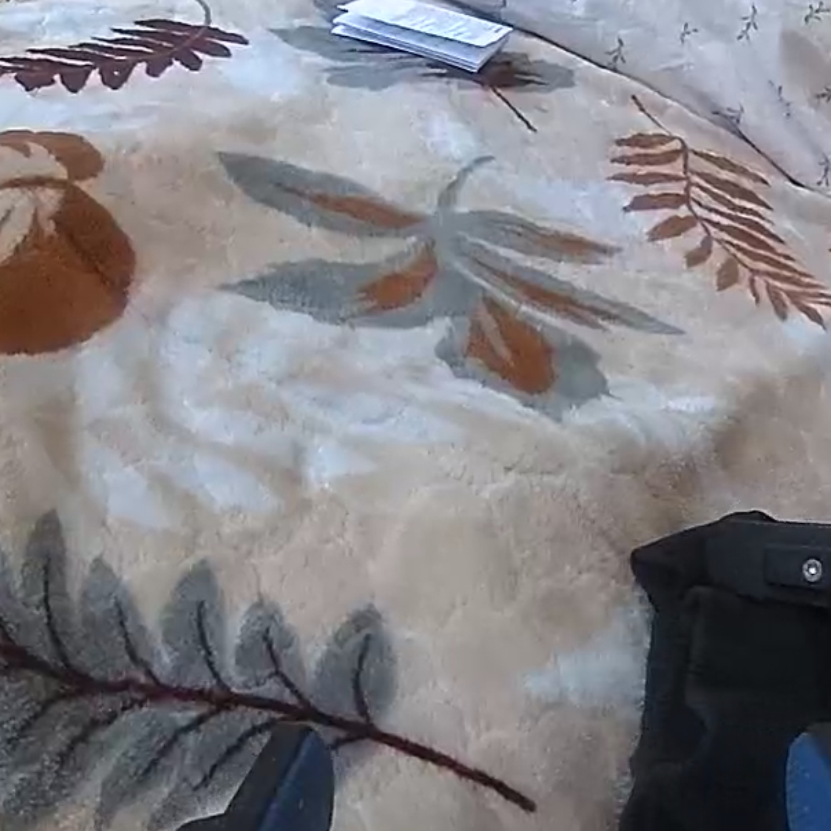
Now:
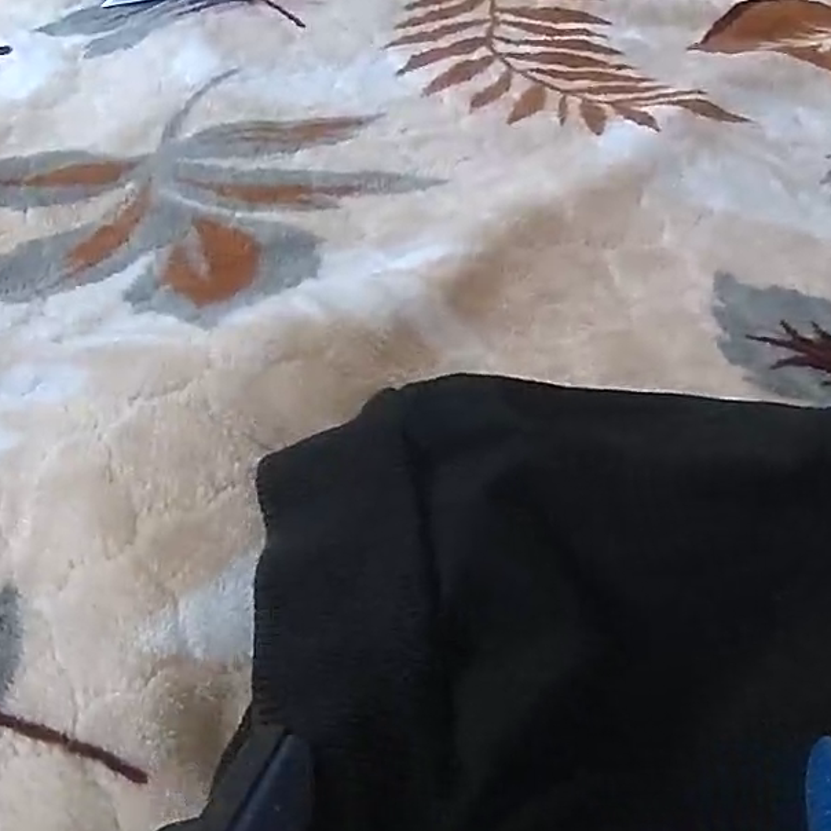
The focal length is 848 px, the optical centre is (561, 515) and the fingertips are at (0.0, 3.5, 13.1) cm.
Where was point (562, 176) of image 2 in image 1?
[769, 355]
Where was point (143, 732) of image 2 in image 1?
[535, 767]
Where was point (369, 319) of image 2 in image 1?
[673, 452]
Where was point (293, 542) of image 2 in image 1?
[668, 631]
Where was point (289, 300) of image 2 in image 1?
[613, 415]
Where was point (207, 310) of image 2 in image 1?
[536, 399]
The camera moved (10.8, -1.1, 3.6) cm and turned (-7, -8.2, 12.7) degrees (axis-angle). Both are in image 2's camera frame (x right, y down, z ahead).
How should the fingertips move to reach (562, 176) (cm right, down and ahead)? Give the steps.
In image 1: (769, 355)
Lens distortion: noticeable, but triangulation still works here
With the camera's turn undone = (769, 355) rotated by (7, 8.2, -12.7) degrees = (856, 175)
Disparity in x = 856 - 562 = 294 px
Pixels from centre = 856 - 561 = 295 px
Depth = (focal length * move right - pixels from centre * move ahead) / disparity = (848 * 10.8 - 295 * 3.6) / 294 = (9158.4 - 1062) / 294 = 8096.4 / 294 = 27.5 cm
Right of the camera: about 0.0 cm
Down from the camera: about -11.7 cm
Offset = (right, down, depth) - fingertips = (0.0, -11.7, 27.5) - (0.0, 3.5, 13.1) = (0.0, -15.2, 14.4) cm
Between the fingers? no
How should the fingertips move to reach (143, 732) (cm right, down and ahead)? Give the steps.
In image 1: (535, 767)
Lens distortion: too large to triangulate
Depth: about 14.3 cm
Right of the camera: about -7.9 cm
Down from the camera: about 4.1 cm
Offset = (right, down, depth) - fingertips = (-7.9, 4.1, 14.3) - (0.0, 3.5, 13.1) = (-7.9, 0.6, 1.2) cm
Between the fingers? no
